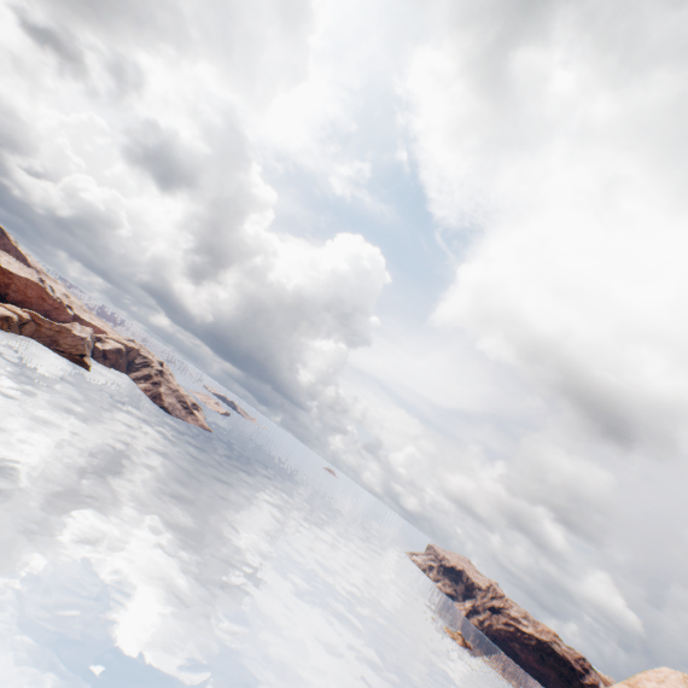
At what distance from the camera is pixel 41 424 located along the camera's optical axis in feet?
196

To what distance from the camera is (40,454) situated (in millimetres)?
51437

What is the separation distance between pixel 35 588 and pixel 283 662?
28.8 meters

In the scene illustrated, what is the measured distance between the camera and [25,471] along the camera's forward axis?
45827mm

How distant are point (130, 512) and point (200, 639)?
2152 centimetres

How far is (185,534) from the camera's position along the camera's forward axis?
58576 mm

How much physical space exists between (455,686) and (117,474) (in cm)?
7466

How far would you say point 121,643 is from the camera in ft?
107

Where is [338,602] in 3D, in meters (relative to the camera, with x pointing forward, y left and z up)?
(74.92, 1.22, -49.79)

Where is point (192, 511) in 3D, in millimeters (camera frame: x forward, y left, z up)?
(68111, 26963, -29657)

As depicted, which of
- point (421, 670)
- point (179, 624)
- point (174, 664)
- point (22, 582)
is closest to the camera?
point (22, 582)

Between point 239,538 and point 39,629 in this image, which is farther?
point 239,538

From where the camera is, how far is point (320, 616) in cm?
6402

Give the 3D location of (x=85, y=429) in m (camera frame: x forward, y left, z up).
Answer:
(69.60, 47.48, -15.63)

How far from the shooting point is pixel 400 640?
7871 cm

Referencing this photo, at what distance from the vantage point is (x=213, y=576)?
173 ft

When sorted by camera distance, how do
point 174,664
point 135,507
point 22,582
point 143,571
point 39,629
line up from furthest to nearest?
point 135,507
point 143,571
point 174,664
point 22,582
point 39,629

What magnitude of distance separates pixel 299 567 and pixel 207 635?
4023 centimetres

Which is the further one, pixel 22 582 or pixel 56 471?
pixel 56 471

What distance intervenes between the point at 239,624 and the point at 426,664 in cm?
4987

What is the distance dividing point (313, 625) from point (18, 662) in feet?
142

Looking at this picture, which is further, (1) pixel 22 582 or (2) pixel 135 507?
(2) pixel 135 507

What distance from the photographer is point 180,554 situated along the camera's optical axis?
5225 centimetres
